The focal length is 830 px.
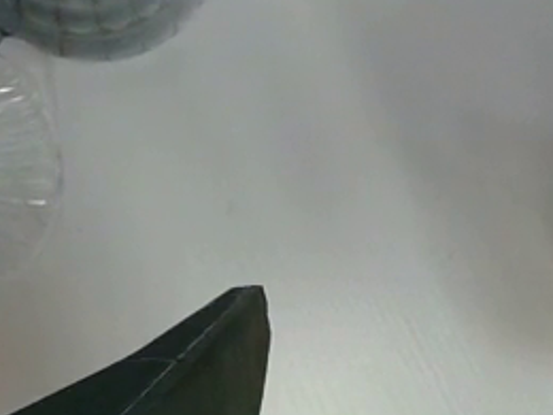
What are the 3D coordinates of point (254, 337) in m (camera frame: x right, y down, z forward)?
(-0.003, 0.022, 0.144)

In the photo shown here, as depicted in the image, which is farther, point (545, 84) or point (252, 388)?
point (545, 84)

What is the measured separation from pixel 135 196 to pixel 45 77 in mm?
68

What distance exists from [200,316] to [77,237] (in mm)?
283

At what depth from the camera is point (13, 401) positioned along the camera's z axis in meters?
0.404

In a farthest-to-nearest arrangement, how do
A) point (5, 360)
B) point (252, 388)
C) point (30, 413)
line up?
point (5, 360), point (252, 388), point (30, 413)

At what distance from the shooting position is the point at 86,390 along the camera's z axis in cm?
10.3

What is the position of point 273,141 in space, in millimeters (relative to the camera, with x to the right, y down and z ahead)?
(0, -32, 413)

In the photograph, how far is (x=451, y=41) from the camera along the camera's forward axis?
42.0 centimetres

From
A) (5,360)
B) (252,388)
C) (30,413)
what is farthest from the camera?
(5,360)

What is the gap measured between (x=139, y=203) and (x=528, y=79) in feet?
0.676

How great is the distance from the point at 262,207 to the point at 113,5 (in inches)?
4.57

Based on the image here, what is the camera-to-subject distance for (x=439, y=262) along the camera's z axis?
41.8 cm

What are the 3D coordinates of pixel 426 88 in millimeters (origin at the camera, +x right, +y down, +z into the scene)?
(77, -61, 419)

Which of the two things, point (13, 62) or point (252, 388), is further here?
point (13, 62)

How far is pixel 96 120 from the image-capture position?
0.408 metres

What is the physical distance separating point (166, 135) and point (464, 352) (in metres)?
0.183

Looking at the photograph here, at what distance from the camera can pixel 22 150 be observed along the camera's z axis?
405mm

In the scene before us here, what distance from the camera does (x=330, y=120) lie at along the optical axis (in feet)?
1.363

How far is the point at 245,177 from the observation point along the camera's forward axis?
16.23 inches

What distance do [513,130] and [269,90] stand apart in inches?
5.02

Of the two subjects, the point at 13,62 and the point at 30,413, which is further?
the point at 13,62

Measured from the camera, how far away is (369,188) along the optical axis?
41.6cm
